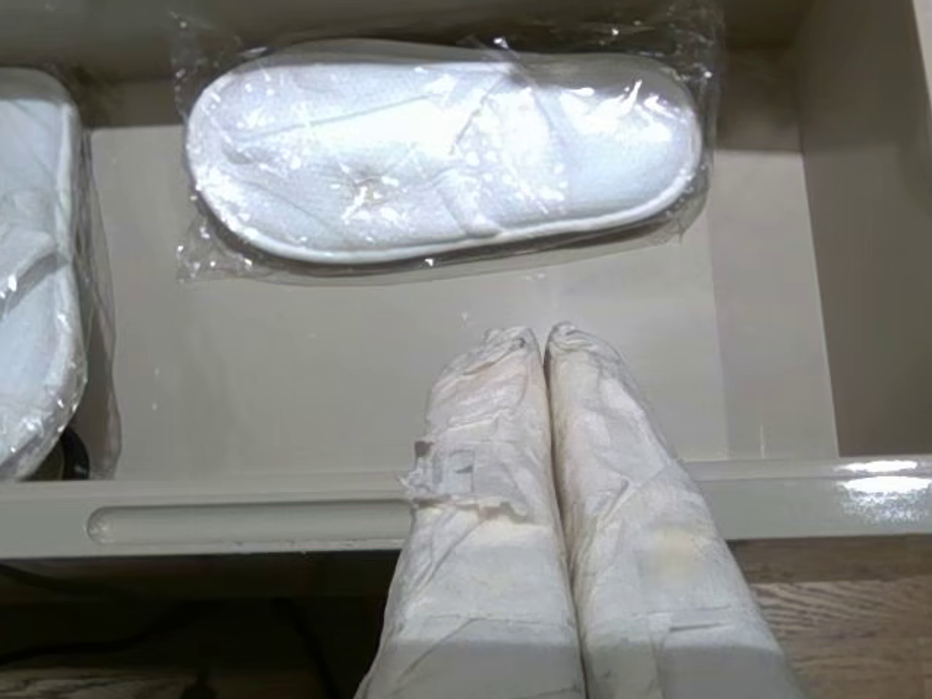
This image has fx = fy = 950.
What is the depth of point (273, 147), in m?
0.51
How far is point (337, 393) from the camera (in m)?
0.52
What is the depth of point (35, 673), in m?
0.87
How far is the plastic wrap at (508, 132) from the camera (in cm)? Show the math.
Real size ≈ 28.9 cm
Opposite edges: (185, 152), (713, 120)
Size in the image = √((713 − 185)² + (152 − 120)²) = 529 px
Distance = focal length × real size ÷ size in the image = 950 × 28.9 ÷ 529 = 51.9 cm
